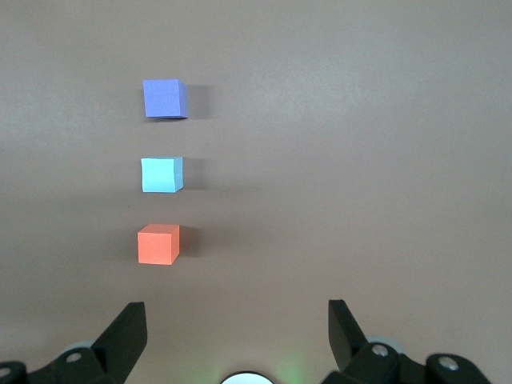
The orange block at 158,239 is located 44.1 centimeters from the end effector's fingertips.
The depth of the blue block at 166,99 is 52.0 centimeters.
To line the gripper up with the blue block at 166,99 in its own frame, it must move 17.5 centimeters up.
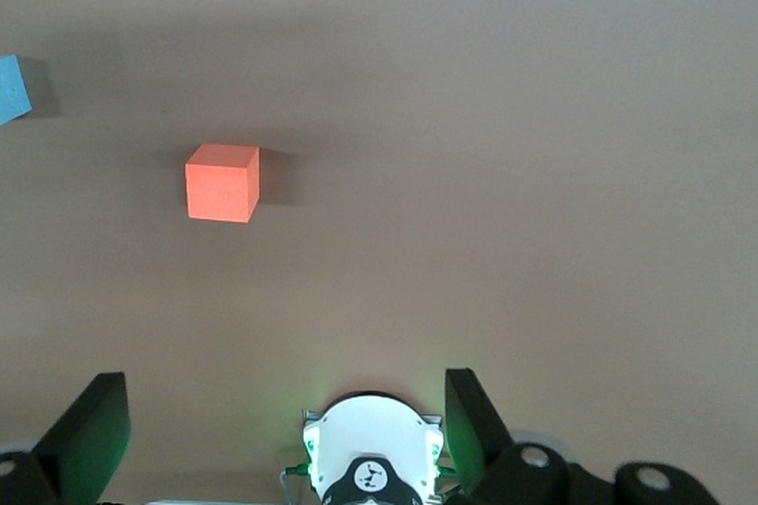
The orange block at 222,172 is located 38.2 centimeters from the end effector's fingertips.
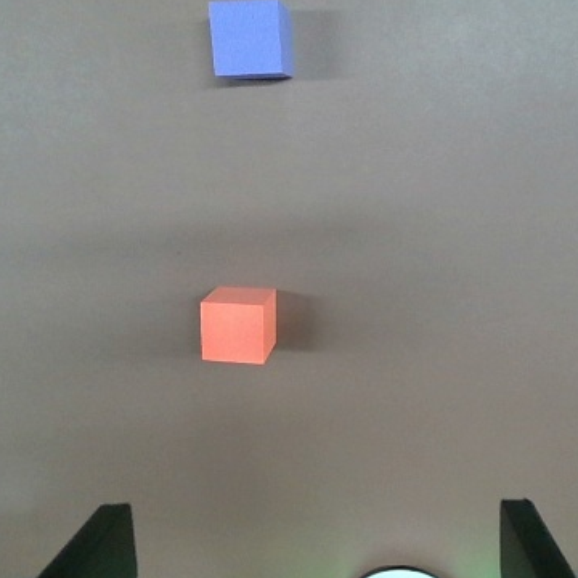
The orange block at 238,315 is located 44.8 centimeters from the end effector's fingertips.
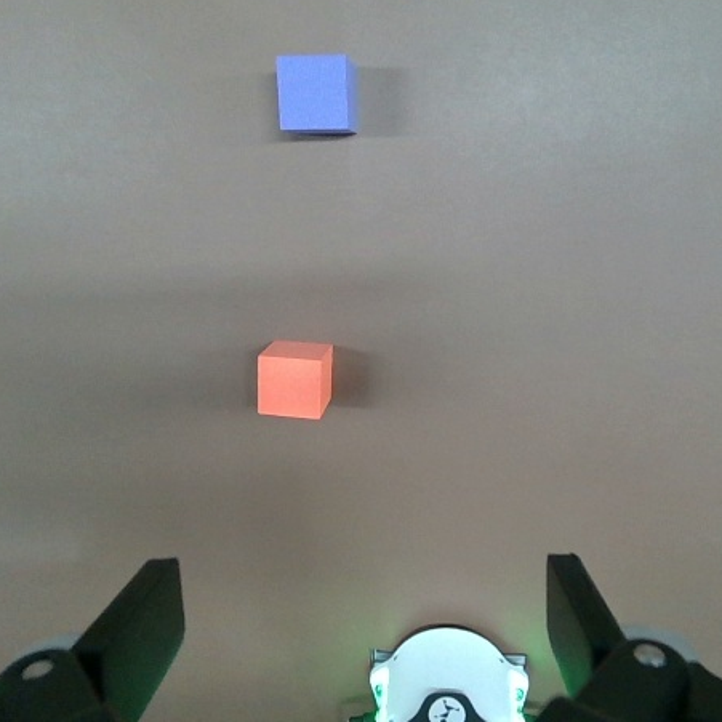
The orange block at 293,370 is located 44.5 centimeters from the end effector's fingertips.
